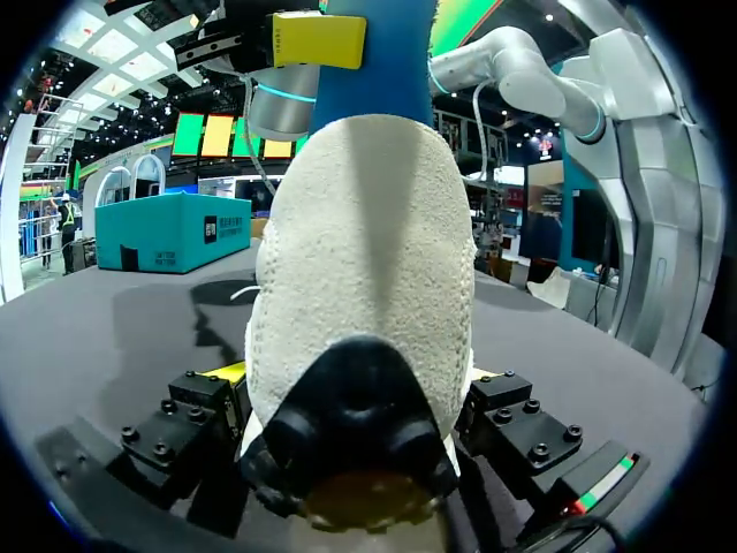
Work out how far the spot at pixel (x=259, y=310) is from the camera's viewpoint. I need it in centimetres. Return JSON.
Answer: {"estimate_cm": 6.2}
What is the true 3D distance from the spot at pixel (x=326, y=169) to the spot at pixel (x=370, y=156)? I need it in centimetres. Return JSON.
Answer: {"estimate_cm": 1.3}
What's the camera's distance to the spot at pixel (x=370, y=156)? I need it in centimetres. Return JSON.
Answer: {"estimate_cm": 6.5}
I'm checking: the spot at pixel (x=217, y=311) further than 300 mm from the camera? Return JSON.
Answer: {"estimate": false}
